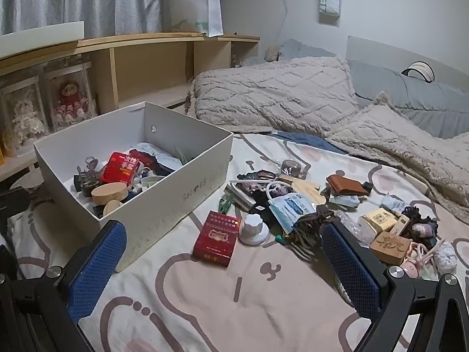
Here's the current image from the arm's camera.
Need the farther of the red carton located at (215, 242) and the brown wallet from the camera.
1: the brown wallet 2: the red carton

1

Can you tell how far the white box located at (149, 215) is from the camera?
1: 29.6 centimetres 2: 19.3 centimetres

1

What's the actual width across the red carton located at (215, 242)?
1: 5.4 centimetres 2: 3.8 centimetres

1

